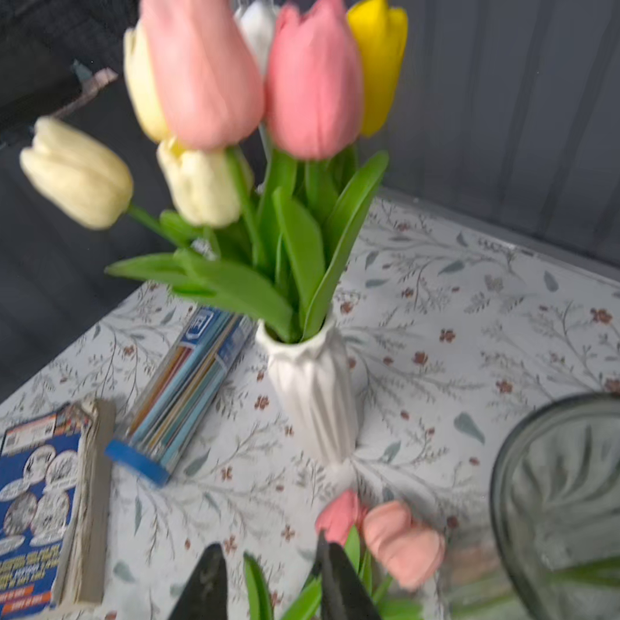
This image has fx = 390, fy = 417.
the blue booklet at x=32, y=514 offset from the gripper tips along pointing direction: 8 in
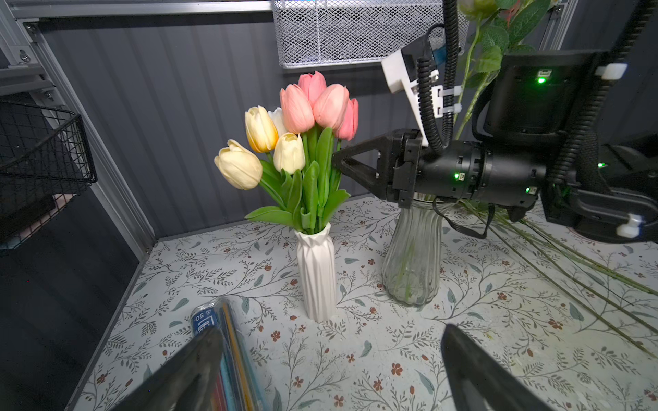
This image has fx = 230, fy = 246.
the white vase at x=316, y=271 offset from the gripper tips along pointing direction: 8 in
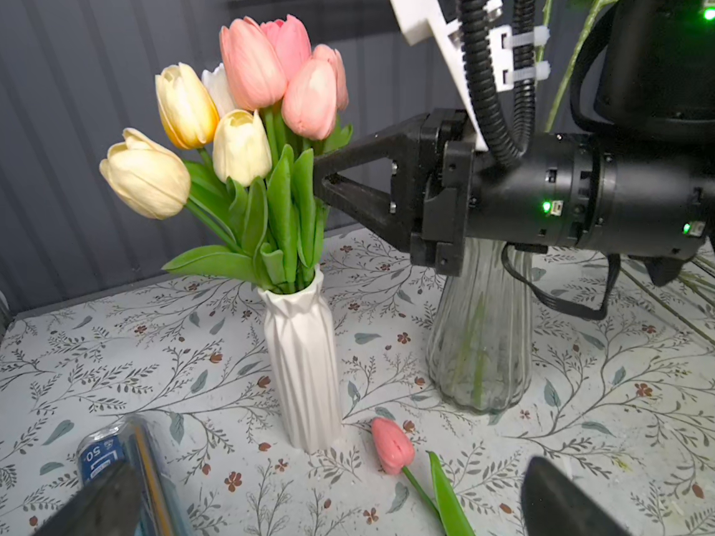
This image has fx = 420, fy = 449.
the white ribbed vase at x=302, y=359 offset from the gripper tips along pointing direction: 8 in
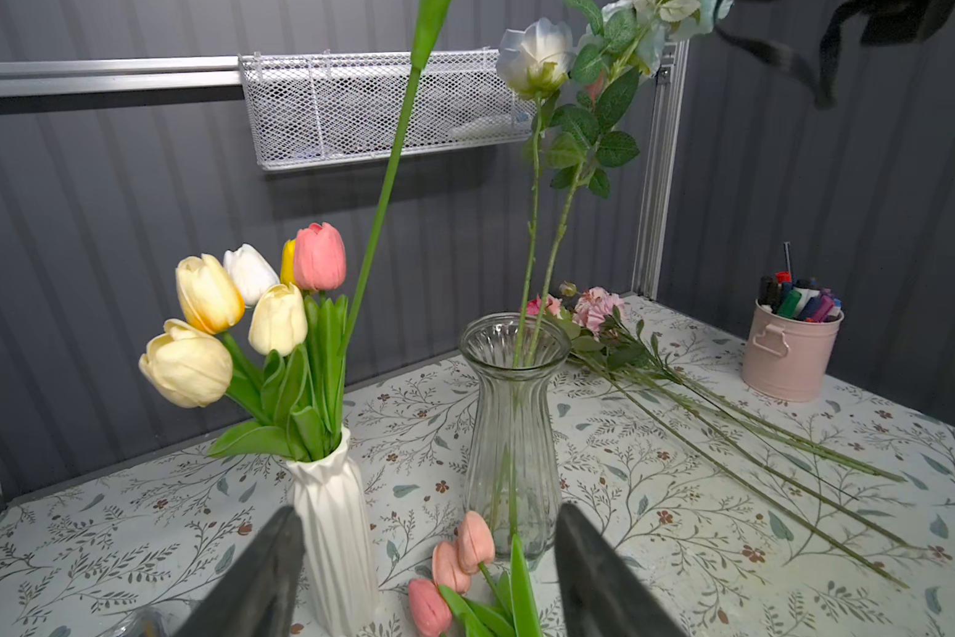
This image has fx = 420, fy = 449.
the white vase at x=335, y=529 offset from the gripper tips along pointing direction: 6 in
